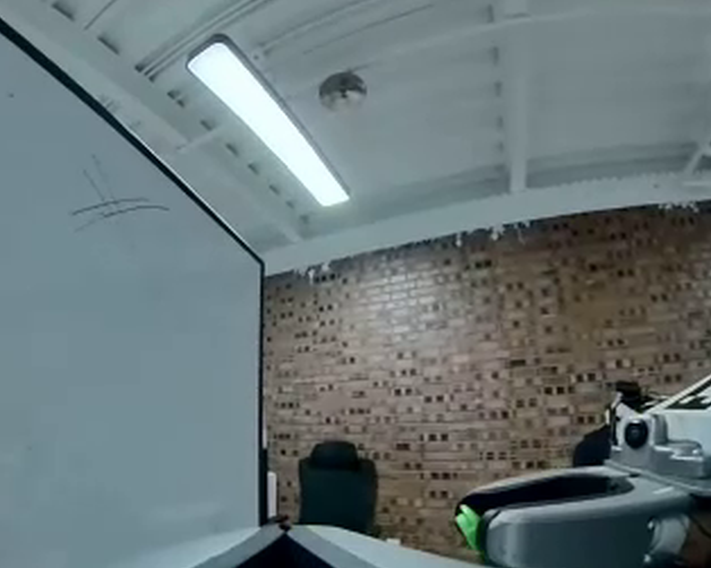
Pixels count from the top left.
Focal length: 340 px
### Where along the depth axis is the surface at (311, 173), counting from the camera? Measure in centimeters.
That's 183.8cm.

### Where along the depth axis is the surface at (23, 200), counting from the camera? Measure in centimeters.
That's 31.0cm.

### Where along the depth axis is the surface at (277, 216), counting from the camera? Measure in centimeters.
That's 264.7cm.

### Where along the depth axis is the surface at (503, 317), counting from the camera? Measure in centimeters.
That's 218.3cm.

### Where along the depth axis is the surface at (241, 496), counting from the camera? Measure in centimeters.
That's 68.8cm.

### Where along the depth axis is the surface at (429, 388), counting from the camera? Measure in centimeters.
That's 217.4cm.

